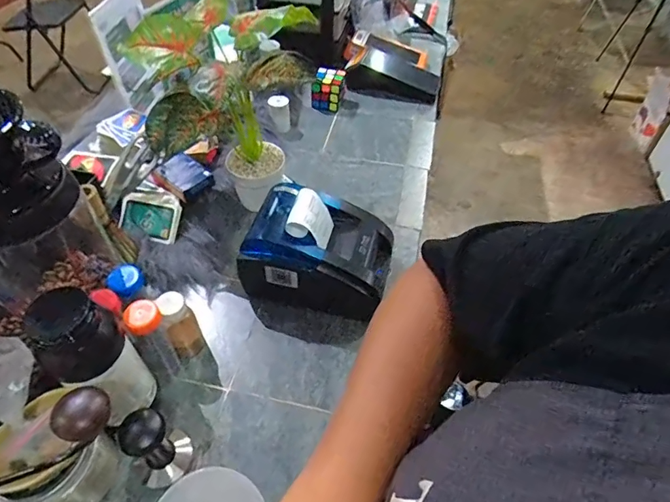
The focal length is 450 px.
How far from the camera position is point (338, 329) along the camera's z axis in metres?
0.553

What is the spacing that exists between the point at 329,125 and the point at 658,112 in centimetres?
216.9

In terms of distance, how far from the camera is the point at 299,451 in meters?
0.466

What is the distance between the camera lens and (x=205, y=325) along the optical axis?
559 millimetres

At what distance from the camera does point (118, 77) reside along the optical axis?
74.3cm

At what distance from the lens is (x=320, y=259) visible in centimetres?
51.8

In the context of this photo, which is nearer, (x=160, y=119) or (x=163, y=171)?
(x=160, y=119)

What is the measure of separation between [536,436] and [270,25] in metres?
0.488

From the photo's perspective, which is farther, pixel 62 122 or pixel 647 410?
pixel 62 122

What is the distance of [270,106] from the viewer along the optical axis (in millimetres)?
801

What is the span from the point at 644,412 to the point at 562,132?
2.508 meters

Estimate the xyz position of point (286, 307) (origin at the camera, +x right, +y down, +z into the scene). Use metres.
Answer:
(-0.063, 0.072, 0.572)

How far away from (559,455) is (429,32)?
1077mm

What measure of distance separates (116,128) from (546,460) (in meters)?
0.730

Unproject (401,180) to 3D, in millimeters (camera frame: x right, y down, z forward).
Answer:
(109, -118, 750)

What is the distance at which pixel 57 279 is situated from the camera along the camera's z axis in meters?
0.500

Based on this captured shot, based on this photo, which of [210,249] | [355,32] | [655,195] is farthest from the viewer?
[655,195]

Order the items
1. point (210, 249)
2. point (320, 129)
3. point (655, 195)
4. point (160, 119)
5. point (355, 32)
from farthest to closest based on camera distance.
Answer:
point (655, 195) → point (355, 32) → point (320, 129) → point (210, 249) → point (160, 119)

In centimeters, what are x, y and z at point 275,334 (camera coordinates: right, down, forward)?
(-7.4, 10.4, 55.4)

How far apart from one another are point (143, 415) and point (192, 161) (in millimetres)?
394

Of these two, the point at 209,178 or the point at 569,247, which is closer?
the point at 569,247

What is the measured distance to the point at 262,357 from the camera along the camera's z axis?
1.755 feet

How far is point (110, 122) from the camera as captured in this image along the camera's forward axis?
0.725m
